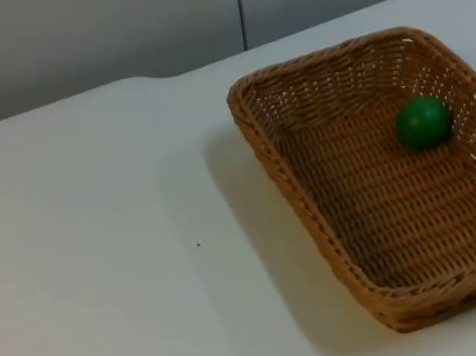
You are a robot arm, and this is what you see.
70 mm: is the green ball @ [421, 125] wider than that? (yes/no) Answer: no
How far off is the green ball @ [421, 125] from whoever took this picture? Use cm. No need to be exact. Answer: 60
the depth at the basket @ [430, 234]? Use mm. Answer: 560
